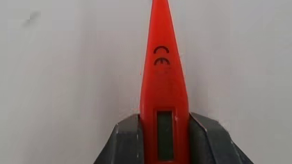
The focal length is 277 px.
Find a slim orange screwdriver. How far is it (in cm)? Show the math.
Position in the image: (162, 81)
Edge pixels: (140, 114), (188, 111)
Span in the image = √((188 − 140)² + (114 − 111)²) = 48 px
Physical span ≈ 1.5 cm
Distance = focal length × physical span / span in the image = 277 × 1.5 / 48 = 8.7 cm
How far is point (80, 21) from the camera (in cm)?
13.2
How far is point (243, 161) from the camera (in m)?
0.068
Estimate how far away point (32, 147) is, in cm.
10.7
